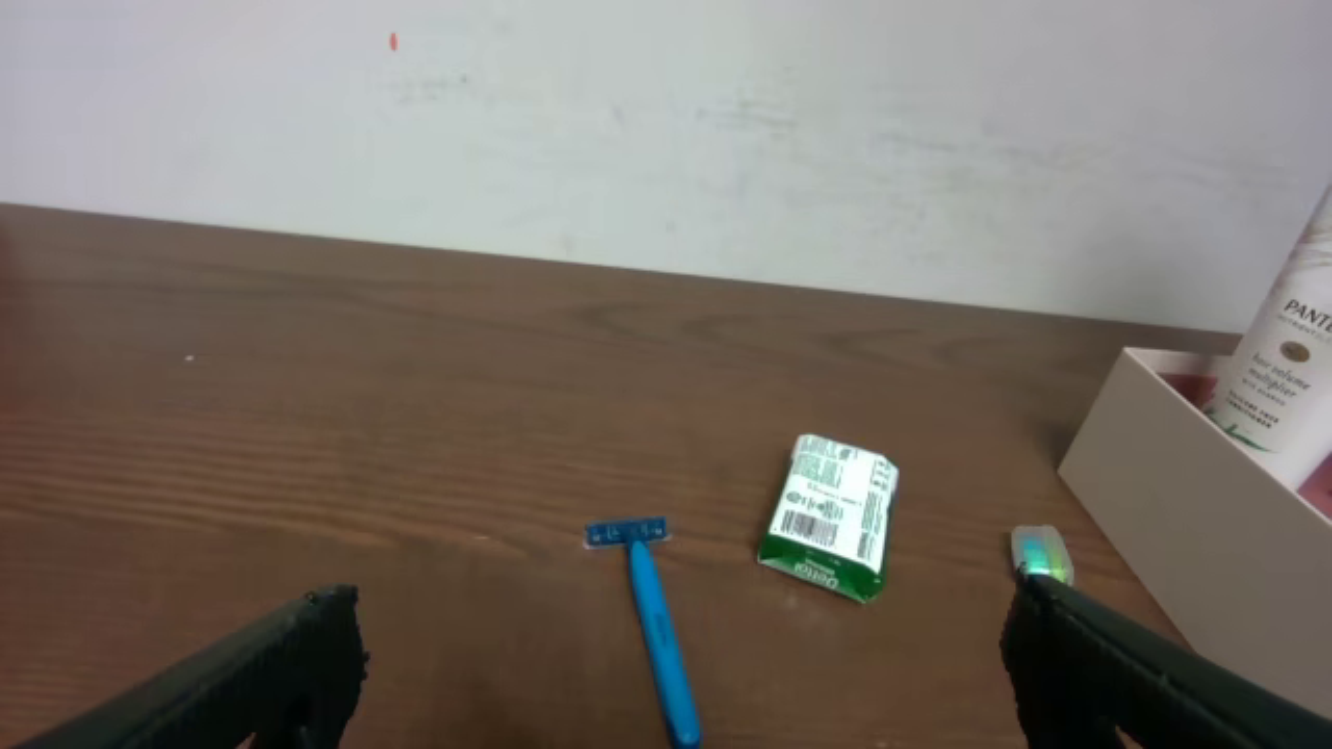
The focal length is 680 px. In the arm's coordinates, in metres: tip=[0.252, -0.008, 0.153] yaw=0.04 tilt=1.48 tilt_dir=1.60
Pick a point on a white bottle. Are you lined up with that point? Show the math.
White bottle: pixel (1270, 406)
Where the gripper would land, going straight down: below the image
Gap right in the image ≈ 0.283 m
Gap up in the image ≈ 0.190 m
Image right, in the arm's axes = (cos(yaw), sin(yaw)) = (cos(0.04), sin(0.04)) = (0.999, 0.040)
Image up, in the arm's axes = (-sin(yaw), cos(yaw)) = (-0.040, 0.999)
Move = gap right · image right + gap up · image up = 0.283 · (0.999, 0.040) + 0.190 · (-0.040, 0.999) = (0.275, 0.201) m
Goal = tip + move = (0.252, -0.008) + (0.275, 0.201) = (0.527, 0.193) m
Length of the move = √(0.275² + 0.201²) = 0.341 m
Lined up (within 0.02 m)? 0.341 ≥ 0.02, so no
